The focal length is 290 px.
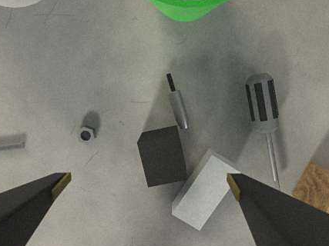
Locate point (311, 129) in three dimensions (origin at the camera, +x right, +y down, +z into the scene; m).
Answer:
(0.114, 0.005, 0.225)

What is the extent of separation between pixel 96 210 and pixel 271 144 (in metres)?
0.153

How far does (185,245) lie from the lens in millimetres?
249

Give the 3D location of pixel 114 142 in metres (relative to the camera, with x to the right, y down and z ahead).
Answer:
(-0.041, 0.016, 0.234)

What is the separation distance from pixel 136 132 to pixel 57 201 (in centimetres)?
9.2

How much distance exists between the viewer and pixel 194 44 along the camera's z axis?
21.6cm

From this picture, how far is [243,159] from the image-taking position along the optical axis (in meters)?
0.232

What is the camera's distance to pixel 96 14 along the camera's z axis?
21.5 centimetres

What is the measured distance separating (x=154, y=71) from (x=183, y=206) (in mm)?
107

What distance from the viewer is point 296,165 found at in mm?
231

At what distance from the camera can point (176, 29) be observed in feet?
0.705

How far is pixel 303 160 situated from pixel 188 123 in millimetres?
97

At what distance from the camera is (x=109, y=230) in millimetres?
249

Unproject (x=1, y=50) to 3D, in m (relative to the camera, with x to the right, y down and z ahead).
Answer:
(-0.127, -0.057, 0.223)

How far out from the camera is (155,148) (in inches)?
7.87

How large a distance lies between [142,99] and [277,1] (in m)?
0.122

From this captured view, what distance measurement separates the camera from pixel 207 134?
0.229m
